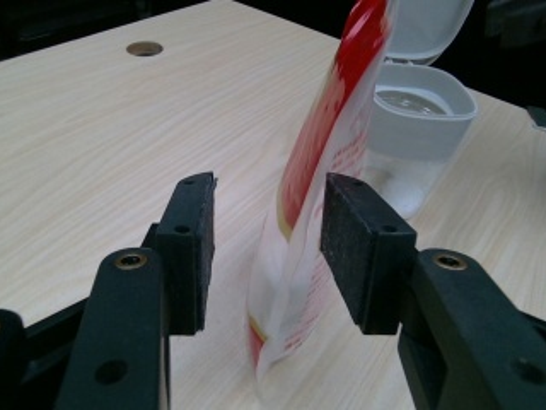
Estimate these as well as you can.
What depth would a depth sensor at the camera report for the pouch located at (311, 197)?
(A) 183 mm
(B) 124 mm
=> B
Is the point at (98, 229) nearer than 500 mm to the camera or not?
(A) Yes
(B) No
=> A
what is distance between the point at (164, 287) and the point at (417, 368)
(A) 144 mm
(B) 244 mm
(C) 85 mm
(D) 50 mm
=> D
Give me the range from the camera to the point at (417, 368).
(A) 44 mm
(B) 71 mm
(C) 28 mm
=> B
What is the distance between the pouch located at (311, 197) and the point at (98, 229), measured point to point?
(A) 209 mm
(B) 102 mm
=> A
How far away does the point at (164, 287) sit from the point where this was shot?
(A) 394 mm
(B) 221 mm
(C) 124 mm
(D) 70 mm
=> D
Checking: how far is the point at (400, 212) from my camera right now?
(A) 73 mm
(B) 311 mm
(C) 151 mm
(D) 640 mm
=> B
